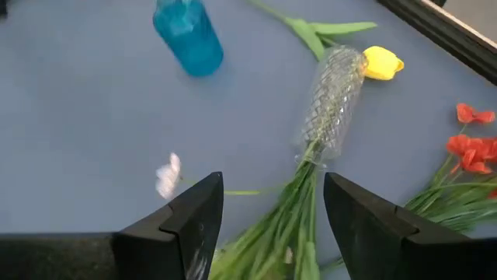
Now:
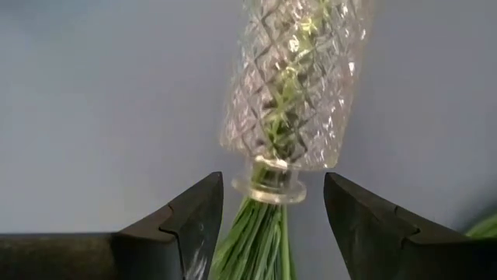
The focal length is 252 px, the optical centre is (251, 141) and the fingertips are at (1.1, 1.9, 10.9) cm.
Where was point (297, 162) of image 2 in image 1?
[322, 153]
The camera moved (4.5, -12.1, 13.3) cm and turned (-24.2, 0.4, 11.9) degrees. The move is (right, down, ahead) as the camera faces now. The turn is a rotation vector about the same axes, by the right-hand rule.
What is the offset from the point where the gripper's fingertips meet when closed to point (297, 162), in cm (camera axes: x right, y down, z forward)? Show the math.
Match in image 1: (322, 153)
Lens distortion: small
Corrected for the turn = (322, 153) rotated by (24.2, -0.4, -11.9) degrees = (315, 26)
Parallax in y = 26 − 162 = -136 px
Pixels from centre = 26 − 141 = -115 px
Depth = (focal length × move down − pixels from centre × move ahead) / parallax = (252 × (-12.1) − (-115) × 13.3) / (-136) = (-3049.2 − (-1529.5)) / (-136) = -1519.7 / (-136) = 11.2 cm
Right of the camera = (x − centre x) × depth / focal length = (297 − 251) × 11.2 / 252 = 2.0 cm
Down from the camera = (y − centre y) × depth / focal length = (162 − 141) × 11.2 / 252 = 0.9 cm
From the fingertips = (right, down, depth) − fingertips = (2.0, 0.9, 11.2) − (1.1, 1.9, 10.9) = (0.9, -1.0, 0.3) cm
Would the fingertips close on that exact spot? maybe
